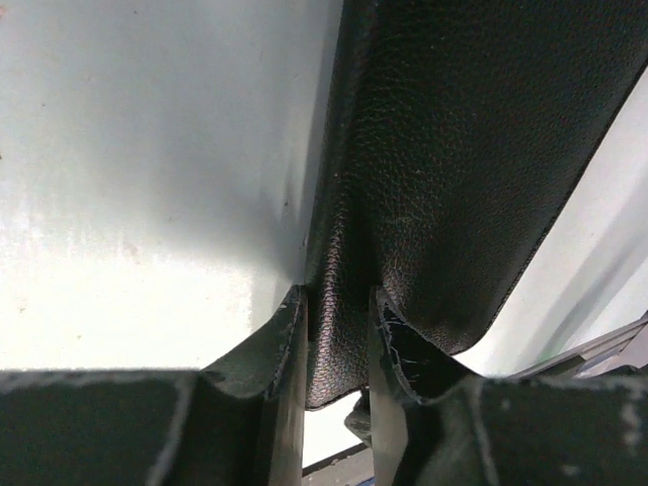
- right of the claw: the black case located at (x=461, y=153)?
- yes
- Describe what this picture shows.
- A gripper's two dark fingers are closed around the edge of a black, leather-textured item above a white surface.
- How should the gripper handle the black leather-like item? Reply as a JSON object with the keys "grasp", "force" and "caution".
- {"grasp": "pinch it by the edge between the two fingers", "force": "gentle but firm", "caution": "avoid scratching or creasing the textured surface"}
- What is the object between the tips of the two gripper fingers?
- It is a flat black item with a pebbled, leather-like surface, possibly a case or pouch.
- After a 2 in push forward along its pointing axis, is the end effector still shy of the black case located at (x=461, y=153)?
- no
